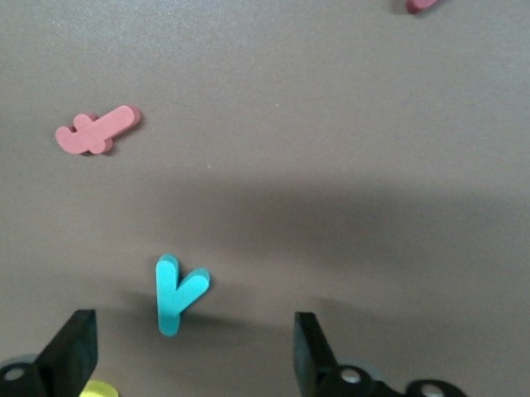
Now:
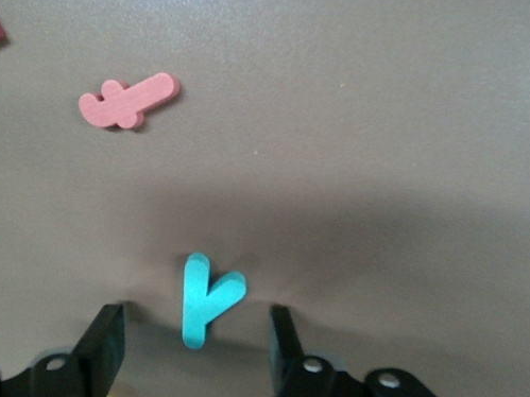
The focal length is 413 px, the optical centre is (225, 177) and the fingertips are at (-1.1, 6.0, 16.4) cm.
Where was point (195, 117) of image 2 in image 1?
[156, 139]
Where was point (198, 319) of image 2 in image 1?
[171, 310]
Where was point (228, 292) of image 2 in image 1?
[195, 285]
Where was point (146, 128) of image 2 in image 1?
[114, 152]
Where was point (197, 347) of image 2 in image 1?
[172, 334]
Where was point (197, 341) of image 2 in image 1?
[172, 328]
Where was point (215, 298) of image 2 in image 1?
[184, 292]
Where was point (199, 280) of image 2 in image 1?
[168, 278]
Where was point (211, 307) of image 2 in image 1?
[182, 299]
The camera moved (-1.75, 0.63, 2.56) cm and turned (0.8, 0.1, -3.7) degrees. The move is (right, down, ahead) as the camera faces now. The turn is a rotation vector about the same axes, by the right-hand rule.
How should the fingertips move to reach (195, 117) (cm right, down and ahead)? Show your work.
In image 1: (156, 139)
Lens distortion: small
Corrected for the turn = (156, 139) rotated by (-0.8, -0.1, 3.7) degrees = (158, 140)
Shift in x = 158 - 195 = -37 px
Pixels from centre = 158 - 225 = -67 px
Depth = (focal length · move right - pixels from centre · move ahead) / shift = (413 · (-1.75) - (-67) · 2.56) / (-37) = (-722.75 - (-171.52)) / (-37) = -551.23 / (-37) = 14.9 cm
Right of the camera = (x - centre x) · depth / focal length = (195 - 225) · 14.9 / 413 = -1.1 cm
Down from the camera = (y - centre y) · depth / focal length = (117 - 177) · 14.9 / 413 = -2.2 cm
Offset = (right, down, depth) - fingertips = (-1.1, -2.2, 14.9) - (-1.1, 6.0, 16.4) = (0.0, -8.2, -1.5) cm
Would the fingertips close on that exact spot? no
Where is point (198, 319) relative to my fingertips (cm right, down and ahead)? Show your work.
In image 1: (171, 310)
Lens distortion: small
Corrected for the turn = (171, 310) rotated by (-0.8, -0.1, 3.7) degrees = (161, 313)
Shift in x = 161 - 198 = -37 px
Pixels from centre = 161 - 225 = -64 px
Depth = (focal length · move right - pixels from centre · move ahead) / shift = (413 · (-1.75) - (-64) · 2.56) / (-37) = (-722.75 - (-163.84)) / (-37) = -558.91 / (-37) = 15.1 cm
Right of the camera = (x - centre x) · depth / focal length = (198 - 225) · 15.1 / 413 = -1.0 cm
Down from the camera = (y - centre y) · depth / focal length = (319 - 177) · 15.1 / 413 = 5.2 cm
Offset = (right, down, depth) - fingertips = (-1.0, 5.2, 15.1) - (-1.1, 6.0, 16.4) = (0.1, -0.8, -1.3) cm
Would the fingertips close on that exact spot? yes
